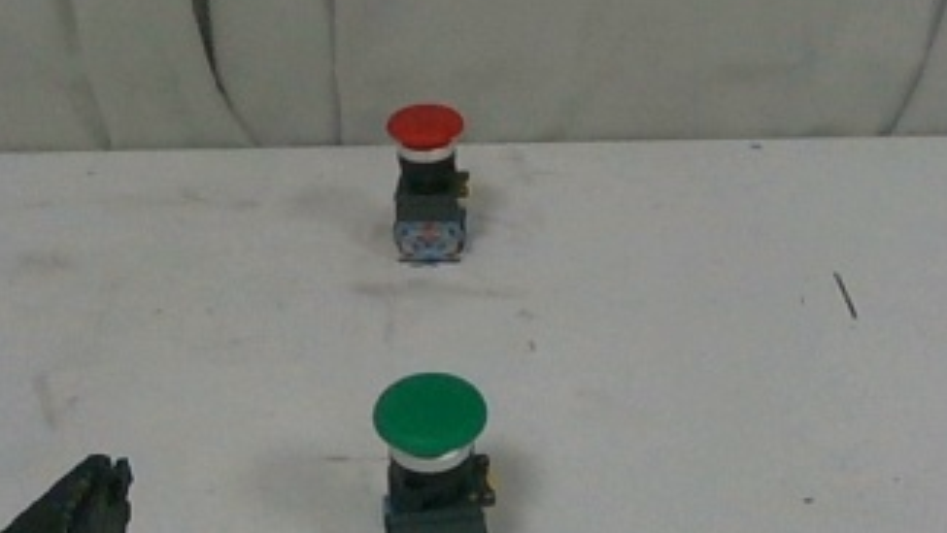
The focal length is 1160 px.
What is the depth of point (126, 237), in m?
0.633
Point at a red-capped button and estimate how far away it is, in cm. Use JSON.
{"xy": [423, 126], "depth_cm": 57.4}
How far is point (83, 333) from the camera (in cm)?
56.0
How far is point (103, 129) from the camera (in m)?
0.708
